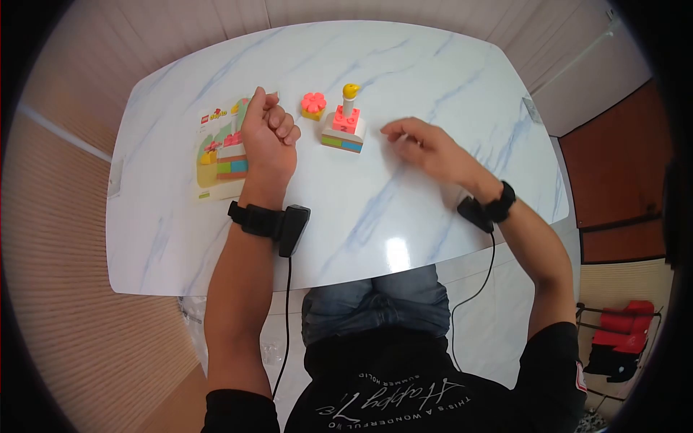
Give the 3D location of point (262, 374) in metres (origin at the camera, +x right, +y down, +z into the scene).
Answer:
(-0.101, 0.211, 0.220)

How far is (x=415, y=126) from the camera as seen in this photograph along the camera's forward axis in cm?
28.6

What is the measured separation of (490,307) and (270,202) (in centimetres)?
137.5

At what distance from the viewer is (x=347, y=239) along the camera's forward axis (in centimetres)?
32.9

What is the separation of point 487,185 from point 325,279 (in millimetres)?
262

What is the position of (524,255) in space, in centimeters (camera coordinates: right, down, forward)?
(27.2, 6.3, 24.0)

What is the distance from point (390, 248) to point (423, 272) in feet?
0.490

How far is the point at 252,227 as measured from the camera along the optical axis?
0.261m

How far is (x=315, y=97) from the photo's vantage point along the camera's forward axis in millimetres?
322

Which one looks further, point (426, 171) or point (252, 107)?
point (426, 171)

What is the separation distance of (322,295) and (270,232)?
0.227m

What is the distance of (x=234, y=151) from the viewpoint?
0.338 m

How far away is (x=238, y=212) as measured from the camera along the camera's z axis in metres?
0.263

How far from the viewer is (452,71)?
1.292 feet

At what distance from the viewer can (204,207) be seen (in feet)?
1.073

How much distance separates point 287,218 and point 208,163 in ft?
0.640

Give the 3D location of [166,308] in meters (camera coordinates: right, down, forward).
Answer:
(-0.842, 0.459, 0.755)

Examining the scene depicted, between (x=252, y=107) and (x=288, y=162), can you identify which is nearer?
(x=252, y=107)

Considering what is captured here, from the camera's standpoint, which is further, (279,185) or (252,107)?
(279,185)

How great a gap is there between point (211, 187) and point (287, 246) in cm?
18.0

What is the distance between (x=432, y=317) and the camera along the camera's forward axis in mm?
401
